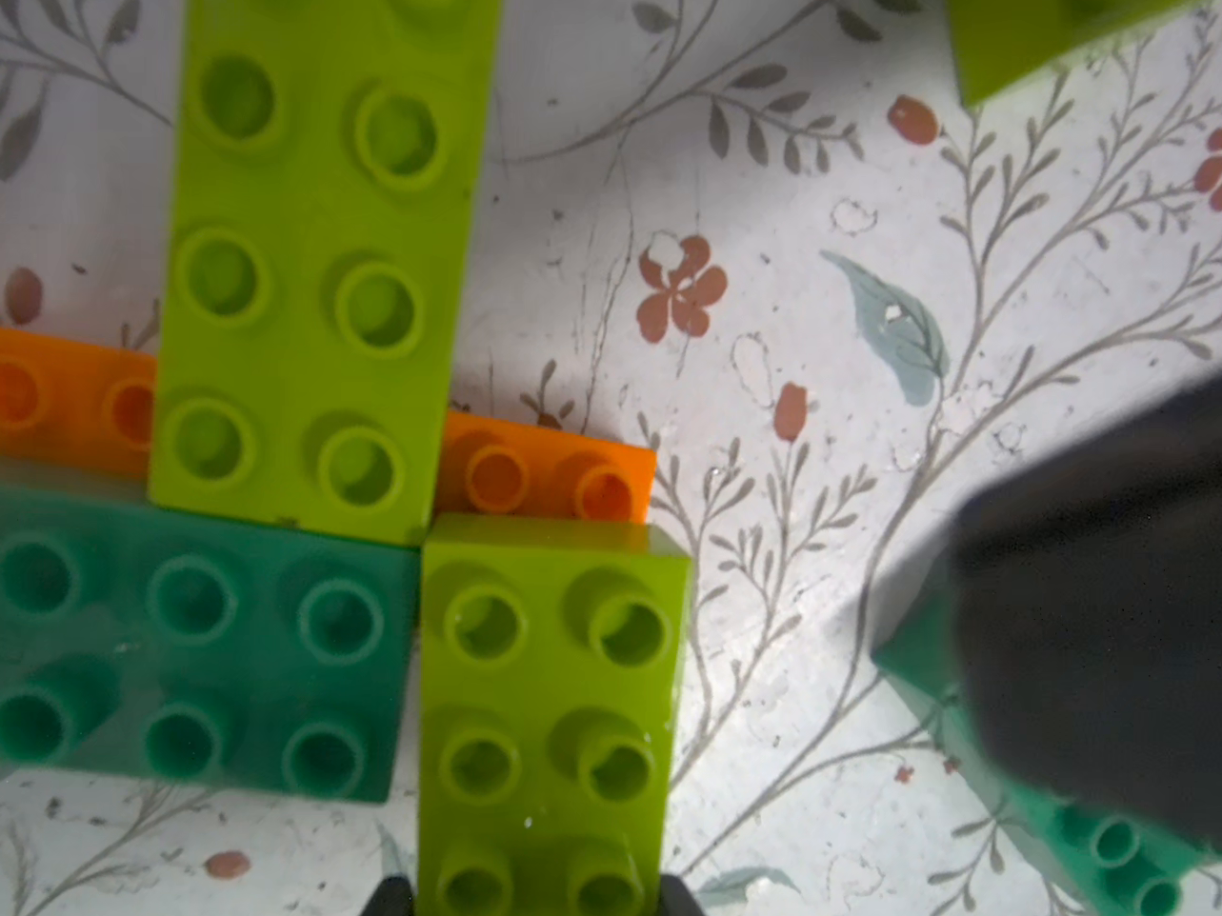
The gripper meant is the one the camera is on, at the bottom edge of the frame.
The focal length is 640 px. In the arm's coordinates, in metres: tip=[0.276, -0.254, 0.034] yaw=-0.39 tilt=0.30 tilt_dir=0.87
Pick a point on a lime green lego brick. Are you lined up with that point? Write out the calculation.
Lime green lego brick: at (333, 453)
Going straight down, the gripper lands at: (541, 906)
Error right in the image: about -0.023 m
Error up in the image: about 0.064 m
Image right, in the arm's axes = (cos(yaw), sin(yaw)) = (cos(-0.39), sin(-0.39)) = (0.925, -0.380)
Image up, in the arm's axes = (-sin(yaw), cos(yaw)) = (0.380, 0.925)
Move = error right * image right + error up * image up = -0.023 * (0.925, -0.380) + 0.064 * (0.380, 0.925) = (0.003, 0.068) m
Target = tip + move = (0.276, -0.254) + (0.003, 0.068) = (0.279, -0.186) m
Length of the move = sqrt(0.003^2 + 0.068^2) = 0.068 m
Lined up (within 0.02 m)? 0.068 >= 0.02, so no
